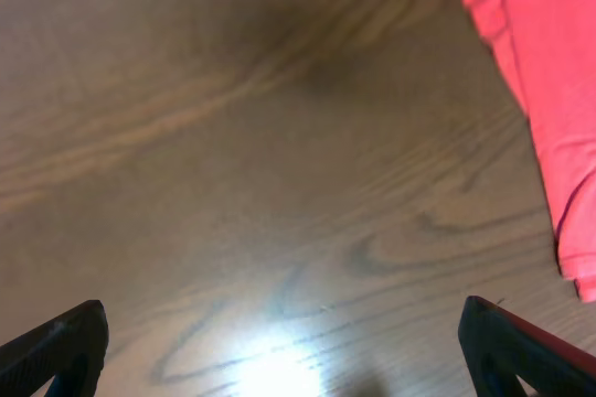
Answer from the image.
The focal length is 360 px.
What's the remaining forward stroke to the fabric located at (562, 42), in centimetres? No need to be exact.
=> 30 centimetres
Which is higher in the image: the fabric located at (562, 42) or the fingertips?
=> the fabric located at (562, 42)
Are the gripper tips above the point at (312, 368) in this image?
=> yes
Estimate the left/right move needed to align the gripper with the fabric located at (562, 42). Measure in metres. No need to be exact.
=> 0.27 metres right
